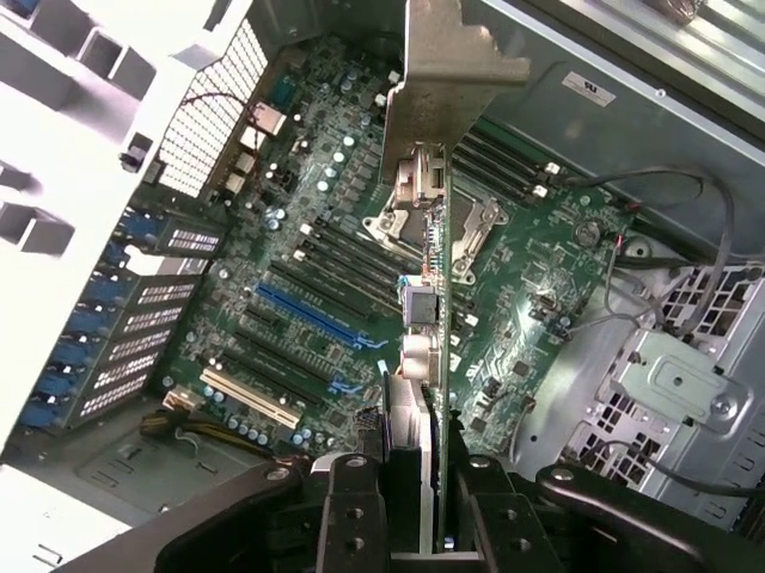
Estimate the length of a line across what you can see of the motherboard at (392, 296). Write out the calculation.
Real size ≈ 30.5 cm
Edges: (208, 194), (542, 380)
Size in pixels = sqrt((542 - 208)^2 + (380 - 194)^2) = 382 px
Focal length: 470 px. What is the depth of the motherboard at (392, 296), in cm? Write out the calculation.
Distance = focal length * real size / size in pixels = 470 * 30.5 / 382 = 37.5 cm
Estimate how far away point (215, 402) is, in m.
0.385
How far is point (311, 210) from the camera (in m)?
0.380
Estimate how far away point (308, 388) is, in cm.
38.6
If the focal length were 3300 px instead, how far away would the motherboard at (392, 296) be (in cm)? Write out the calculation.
Distance = focal length * real size / size in pixels = 3300 * 30.5 / 382 = 263.5 cm
